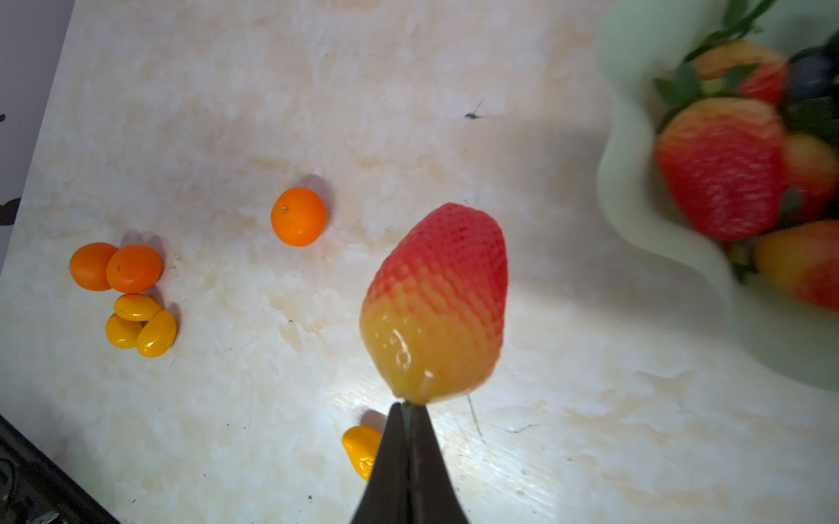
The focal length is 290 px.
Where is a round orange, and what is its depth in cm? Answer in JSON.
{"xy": [298, 213], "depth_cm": 21.4}
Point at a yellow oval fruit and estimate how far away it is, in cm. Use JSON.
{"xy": [155, 339], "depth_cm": 25.9}
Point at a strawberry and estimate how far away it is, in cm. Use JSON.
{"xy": [432, 310], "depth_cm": 7.7}
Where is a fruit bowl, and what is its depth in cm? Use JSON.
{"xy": [651, 31], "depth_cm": 15.4}
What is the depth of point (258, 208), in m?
0.262
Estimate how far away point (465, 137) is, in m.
0.213
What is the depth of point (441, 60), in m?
0.223
